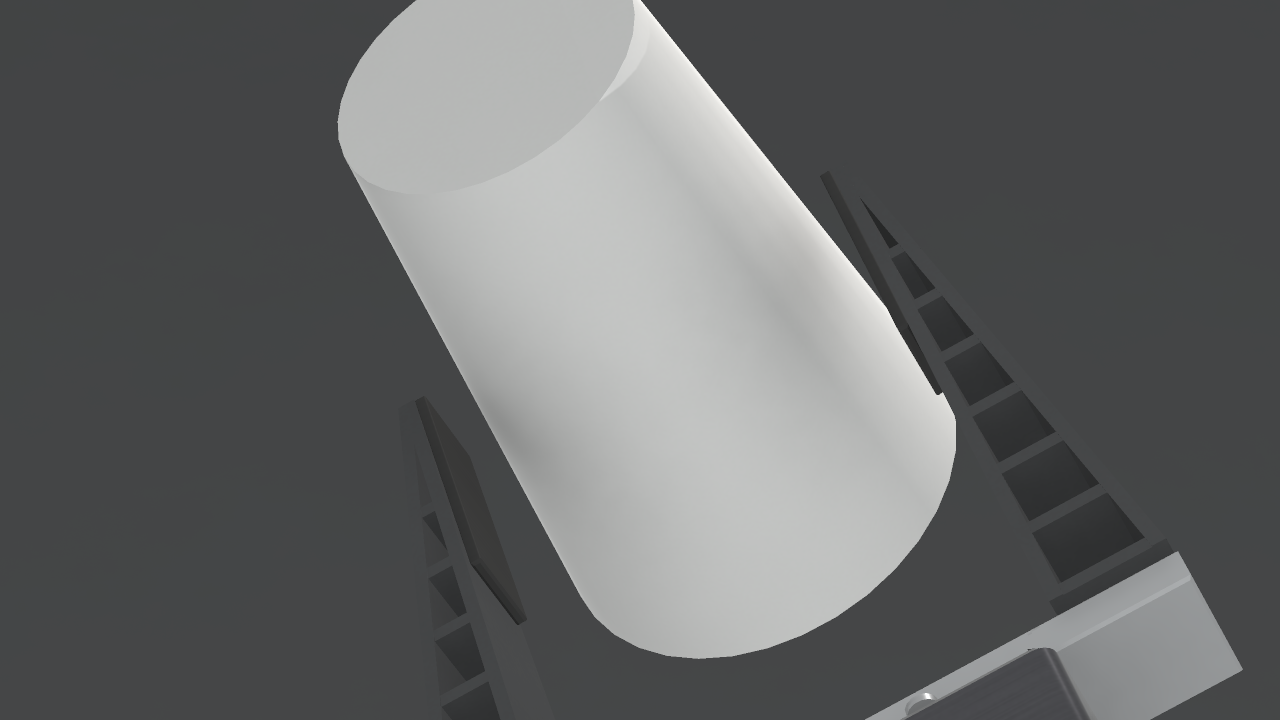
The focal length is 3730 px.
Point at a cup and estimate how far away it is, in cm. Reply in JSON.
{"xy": [646, 321], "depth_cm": 60.2}
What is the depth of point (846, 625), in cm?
201.0
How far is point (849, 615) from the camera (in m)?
2.016
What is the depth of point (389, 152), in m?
0.596
